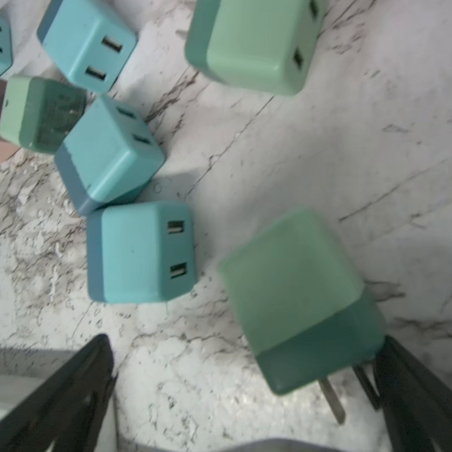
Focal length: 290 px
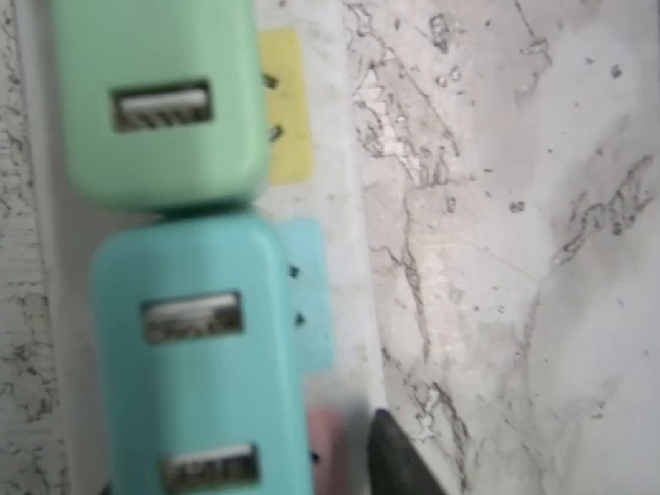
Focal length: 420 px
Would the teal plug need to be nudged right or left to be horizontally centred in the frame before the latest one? right
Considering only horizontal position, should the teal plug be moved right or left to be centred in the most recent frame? right
